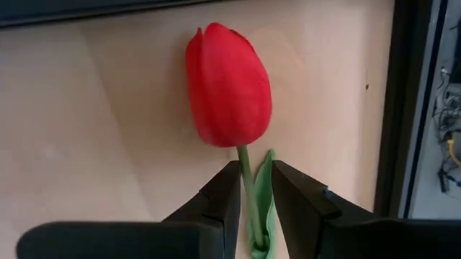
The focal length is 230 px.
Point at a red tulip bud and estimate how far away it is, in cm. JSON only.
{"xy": [229, 86], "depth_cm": 8.3}
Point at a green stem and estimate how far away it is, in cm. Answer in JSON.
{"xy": [255, 215], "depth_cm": 13.1}
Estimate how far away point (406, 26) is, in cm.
14.1
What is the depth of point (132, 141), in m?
0.101
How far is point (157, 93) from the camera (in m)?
0.099
